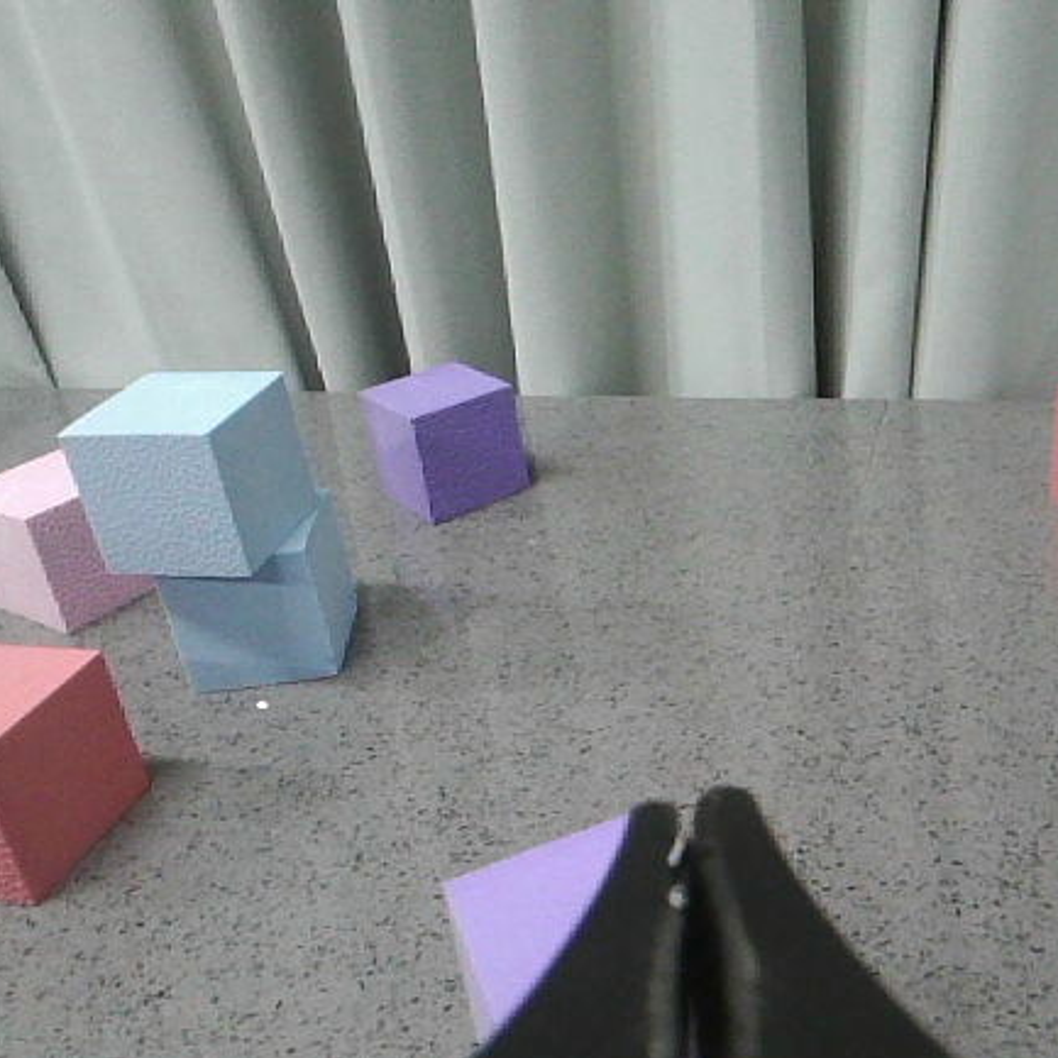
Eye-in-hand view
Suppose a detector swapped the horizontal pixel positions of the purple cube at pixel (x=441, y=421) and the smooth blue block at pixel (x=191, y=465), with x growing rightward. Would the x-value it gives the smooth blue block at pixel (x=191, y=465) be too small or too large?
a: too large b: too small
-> a
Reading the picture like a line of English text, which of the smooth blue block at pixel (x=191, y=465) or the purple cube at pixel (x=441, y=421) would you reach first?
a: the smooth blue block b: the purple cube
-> a
